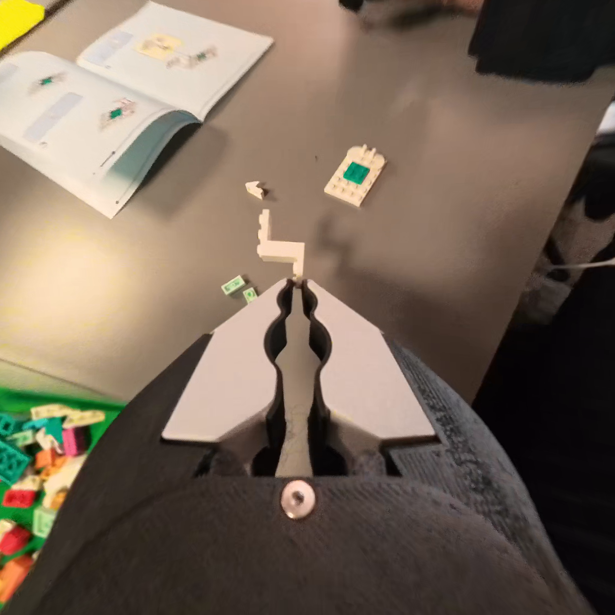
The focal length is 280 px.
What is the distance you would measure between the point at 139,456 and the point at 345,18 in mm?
418

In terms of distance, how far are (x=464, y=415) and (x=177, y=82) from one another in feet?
1.196

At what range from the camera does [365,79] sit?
0.266 meters

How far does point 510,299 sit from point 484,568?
0.630 ft

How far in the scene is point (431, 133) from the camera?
0.793 ft

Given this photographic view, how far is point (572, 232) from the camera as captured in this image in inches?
41.47

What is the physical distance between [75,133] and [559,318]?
39.7 centimetres

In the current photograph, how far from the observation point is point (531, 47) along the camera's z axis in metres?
0.244

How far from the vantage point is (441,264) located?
204 millimetres

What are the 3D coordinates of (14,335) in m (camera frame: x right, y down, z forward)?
(-0.221, 0.021, 0.202)

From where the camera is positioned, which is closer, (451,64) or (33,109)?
(33,109)

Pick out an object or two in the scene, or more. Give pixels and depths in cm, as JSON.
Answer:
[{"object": "yellow sheet", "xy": [6, 21], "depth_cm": 33.2}, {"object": "small white wedge-shaped brick", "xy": [256, 189], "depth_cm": 22.4}, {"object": "grey matte tabletop", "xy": [78, 266], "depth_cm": 21.9}]

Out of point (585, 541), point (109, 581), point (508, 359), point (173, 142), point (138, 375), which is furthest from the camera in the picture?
point (173, 142)

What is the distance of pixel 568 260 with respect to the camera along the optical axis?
101.7 cm

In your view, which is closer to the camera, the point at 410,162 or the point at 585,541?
the point at 585,541

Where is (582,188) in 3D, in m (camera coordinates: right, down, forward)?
(0.595, -0.257, 0.619)

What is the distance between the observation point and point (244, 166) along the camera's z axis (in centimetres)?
24.2

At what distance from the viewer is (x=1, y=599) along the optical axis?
5.63 inches
